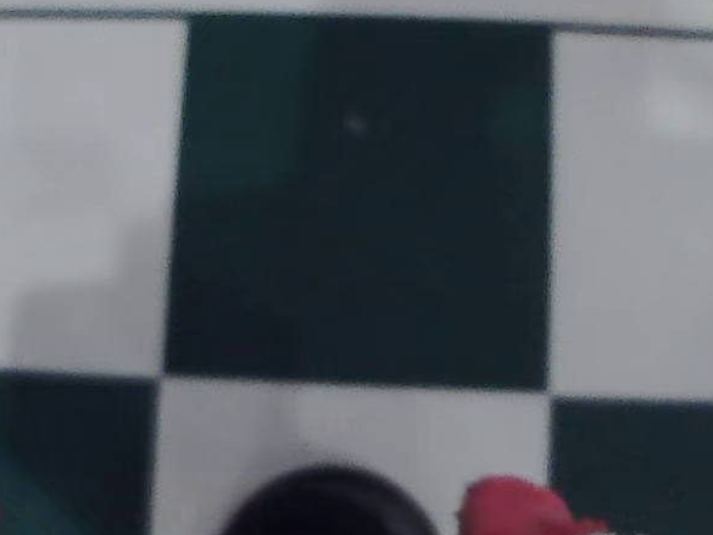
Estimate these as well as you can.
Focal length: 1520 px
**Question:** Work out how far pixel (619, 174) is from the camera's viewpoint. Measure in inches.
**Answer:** 5.8

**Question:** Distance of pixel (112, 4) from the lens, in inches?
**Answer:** 6.0

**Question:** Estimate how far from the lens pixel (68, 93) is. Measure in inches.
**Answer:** 6.0

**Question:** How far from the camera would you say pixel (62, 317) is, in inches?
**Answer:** 5.8

